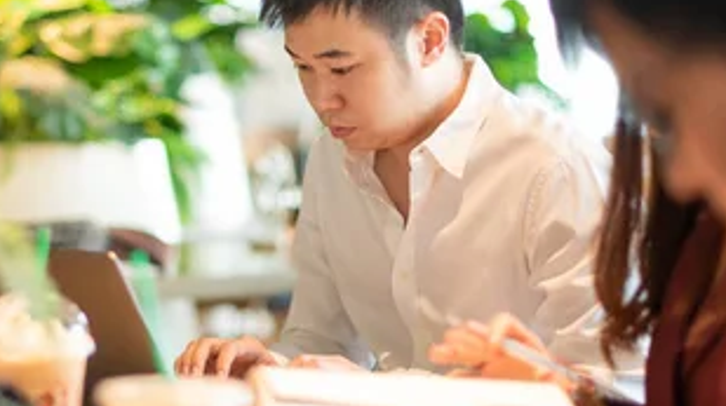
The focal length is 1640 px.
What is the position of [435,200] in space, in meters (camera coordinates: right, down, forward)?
(0.13, 0.00, 3.01)

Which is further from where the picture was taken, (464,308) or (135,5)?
(135,5)

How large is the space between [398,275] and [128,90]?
36.8 inches

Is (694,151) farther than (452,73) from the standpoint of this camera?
No

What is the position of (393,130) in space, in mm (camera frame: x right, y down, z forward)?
(54, -131, 2953)

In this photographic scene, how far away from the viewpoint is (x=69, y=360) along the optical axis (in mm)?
1656

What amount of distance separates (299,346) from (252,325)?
11.7ft

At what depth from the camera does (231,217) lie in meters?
6.40

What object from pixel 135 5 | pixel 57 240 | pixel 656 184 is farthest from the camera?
pixel 135 5

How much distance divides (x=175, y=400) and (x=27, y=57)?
228cm

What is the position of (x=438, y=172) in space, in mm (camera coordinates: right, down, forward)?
(136, -56, 3000)

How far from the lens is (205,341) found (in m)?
2.32

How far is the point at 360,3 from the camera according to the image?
2857 millimetres

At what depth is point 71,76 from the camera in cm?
330

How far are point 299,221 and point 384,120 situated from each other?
428 mm

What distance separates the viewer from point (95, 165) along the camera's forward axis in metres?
3.29

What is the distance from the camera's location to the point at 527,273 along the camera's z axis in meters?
2.91

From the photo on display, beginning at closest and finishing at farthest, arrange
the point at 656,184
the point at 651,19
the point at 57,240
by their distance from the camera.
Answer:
the point at 651,19 < the point at 656,184 < the point at 57,240

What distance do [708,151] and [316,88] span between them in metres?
1.83

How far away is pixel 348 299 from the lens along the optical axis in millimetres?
3177

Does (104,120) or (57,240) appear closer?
(57,240)

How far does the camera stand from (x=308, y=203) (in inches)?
129

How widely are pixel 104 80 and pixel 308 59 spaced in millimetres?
587
